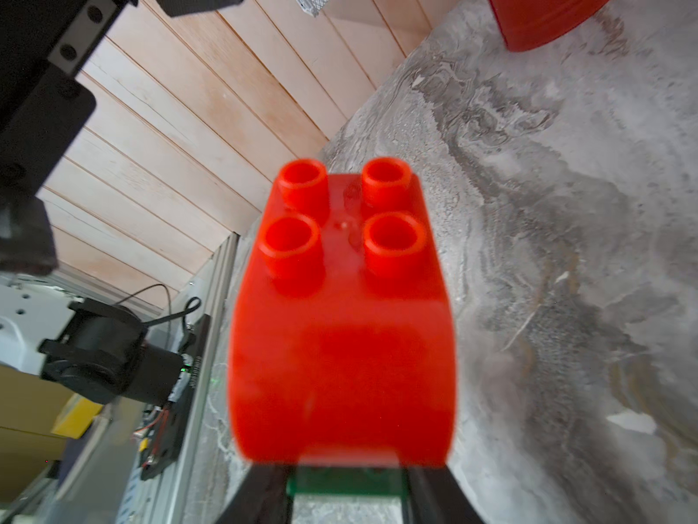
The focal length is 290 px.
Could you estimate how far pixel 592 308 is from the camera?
5.24 inches

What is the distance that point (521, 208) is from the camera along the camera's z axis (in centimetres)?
18.4

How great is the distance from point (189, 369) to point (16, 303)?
17.3 centimetres

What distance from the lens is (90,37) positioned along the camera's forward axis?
119 mm

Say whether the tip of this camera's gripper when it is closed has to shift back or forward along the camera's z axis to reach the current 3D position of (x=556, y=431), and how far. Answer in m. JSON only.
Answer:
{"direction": "forward", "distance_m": 0.025}

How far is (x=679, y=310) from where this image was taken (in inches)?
4.49

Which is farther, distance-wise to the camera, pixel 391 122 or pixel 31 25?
pixel 391 122

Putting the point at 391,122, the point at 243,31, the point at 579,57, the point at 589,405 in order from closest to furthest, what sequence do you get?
the point at 589,405 → the point at 579,57 → the point at 391,122 → the point at 243,31

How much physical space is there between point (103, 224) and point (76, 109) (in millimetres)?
582

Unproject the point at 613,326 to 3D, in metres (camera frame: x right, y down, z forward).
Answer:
(0.114, 0.026, 0.125)

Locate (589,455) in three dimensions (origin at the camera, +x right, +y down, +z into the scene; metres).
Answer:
(0.092, 0.068, 0.111)

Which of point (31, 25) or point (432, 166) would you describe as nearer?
point (31, 25)

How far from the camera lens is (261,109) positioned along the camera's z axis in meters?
0.49

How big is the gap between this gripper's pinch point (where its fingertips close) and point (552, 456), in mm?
87

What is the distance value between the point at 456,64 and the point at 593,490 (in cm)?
37.1

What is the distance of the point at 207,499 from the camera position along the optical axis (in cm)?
24.9

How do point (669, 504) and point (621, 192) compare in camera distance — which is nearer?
point (669, 504)

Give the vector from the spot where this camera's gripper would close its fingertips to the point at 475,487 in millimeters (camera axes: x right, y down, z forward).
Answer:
(55, 44, 34)

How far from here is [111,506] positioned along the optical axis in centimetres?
35.1

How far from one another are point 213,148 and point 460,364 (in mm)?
525

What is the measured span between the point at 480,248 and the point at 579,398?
0.09 metres

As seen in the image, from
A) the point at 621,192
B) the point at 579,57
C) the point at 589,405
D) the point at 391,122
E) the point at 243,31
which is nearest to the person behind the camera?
the point at 589,405

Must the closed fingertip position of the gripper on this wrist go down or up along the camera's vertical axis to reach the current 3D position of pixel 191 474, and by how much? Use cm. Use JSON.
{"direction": "down", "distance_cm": 14.1}

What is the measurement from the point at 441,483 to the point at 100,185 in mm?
685

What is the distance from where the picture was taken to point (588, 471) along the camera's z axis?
4.31 inches

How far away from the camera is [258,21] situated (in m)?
0.43

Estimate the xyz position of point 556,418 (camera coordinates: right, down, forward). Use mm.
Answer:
(87, 61, 123)
